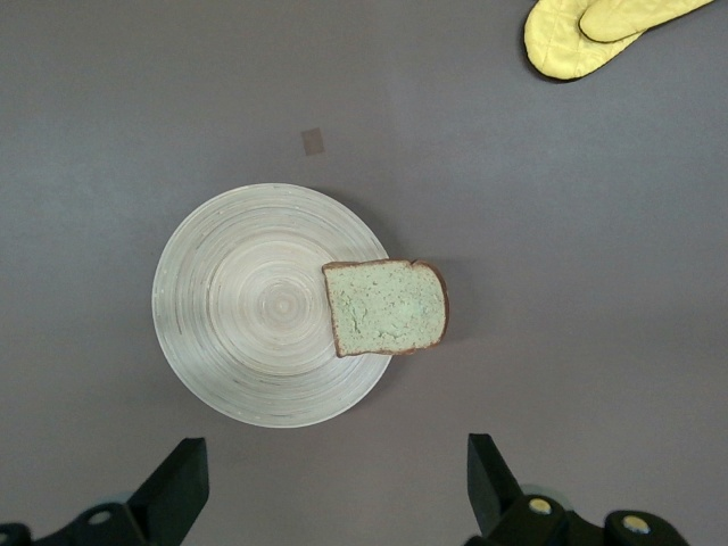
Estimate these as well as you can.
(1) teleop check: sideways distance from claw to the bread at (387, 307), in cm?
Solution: Right 3.2 centimeters.
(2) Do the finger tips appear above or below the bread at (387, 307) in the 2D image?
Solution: Below.
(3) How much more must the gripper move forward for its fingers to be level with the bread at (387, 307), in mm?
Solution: About 342 millimeters.
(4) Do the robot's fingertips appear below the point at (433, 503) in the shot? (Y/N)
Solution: N.
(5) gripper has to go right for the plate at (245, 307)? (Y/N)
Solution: N.
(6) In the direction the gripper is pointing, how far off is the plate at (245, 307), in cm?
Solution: About 39.6 centimeters.
